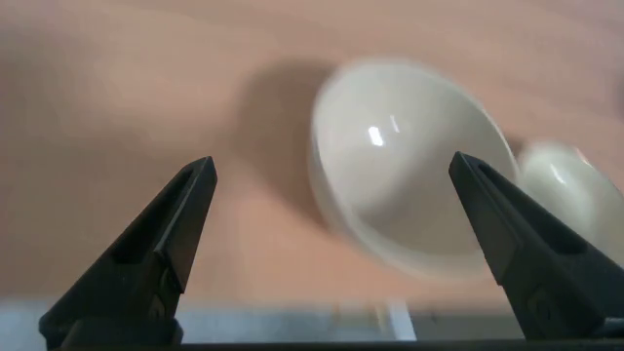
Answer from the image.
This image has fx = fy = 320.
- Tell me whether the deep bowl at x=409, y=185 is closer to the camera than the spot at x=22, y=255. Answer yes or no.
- no
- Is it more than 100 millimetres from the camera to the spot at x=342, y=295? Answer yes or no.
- yes
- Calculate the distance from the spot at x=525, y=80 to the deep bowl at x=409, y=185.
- around 245 millimetres
